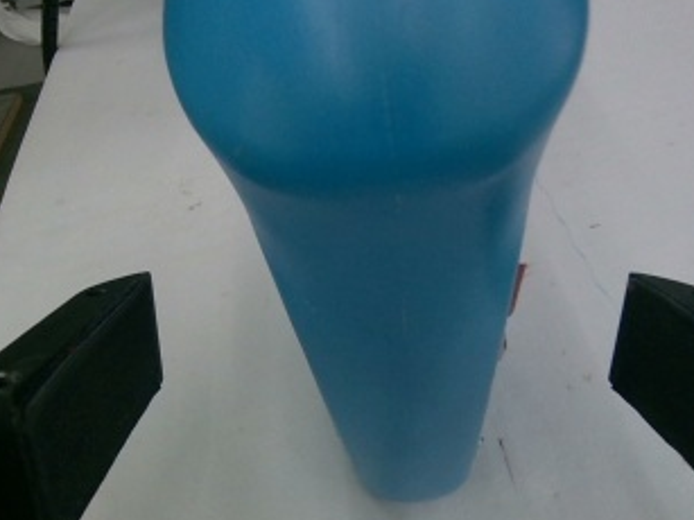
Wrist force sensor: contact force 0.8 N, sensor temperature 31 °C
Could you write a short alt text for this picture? A smooth blue object stands on a scuffed white surface between two black gripper fingers.
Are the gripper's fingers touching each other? No, they're apart.
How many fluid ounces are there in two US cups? Two US cups hold 16 US fluid ounces.
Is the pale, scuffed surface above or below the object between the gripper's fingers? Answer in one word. Below
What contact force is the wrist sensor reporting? 0.8 N
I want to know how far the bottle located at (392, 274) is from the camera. 2.5 inches
